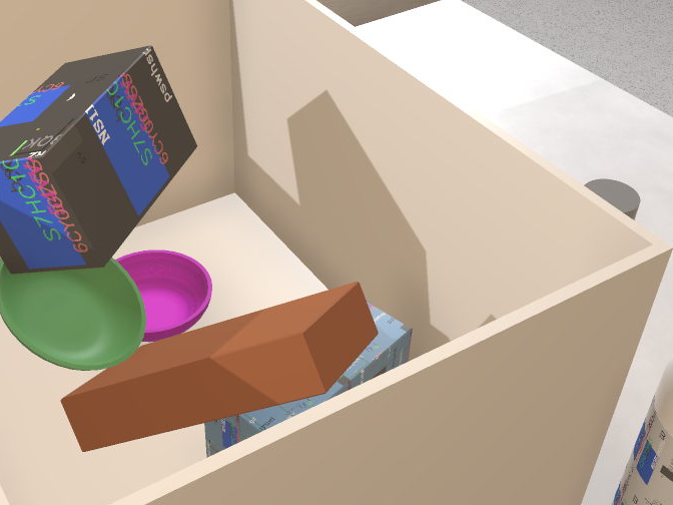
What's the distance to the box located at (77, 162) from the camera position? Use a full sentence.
The image puts the box located at (77, 162) at a depth of 18.8 inches.

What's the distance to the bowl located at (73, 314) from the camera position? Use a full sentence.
The image puts the bowl located at (73, 314) at a depth of 21.5 inches.

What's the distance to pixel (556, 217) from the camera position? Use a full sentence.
The image puts pixel (556, 217) at a depth of 18.5 inches.

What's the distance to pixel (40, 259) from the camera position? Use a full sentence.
The image puts pixel (40, 259) at a depth of 19.8 inches.

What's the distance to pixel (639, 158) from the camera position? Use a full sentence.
The image puts pixel (639, 158) at a depth of 34.5 inches.

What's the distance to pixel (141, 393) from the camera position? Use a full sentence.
The image puts pixel (141, 393) at a depth of 18.4 inches.

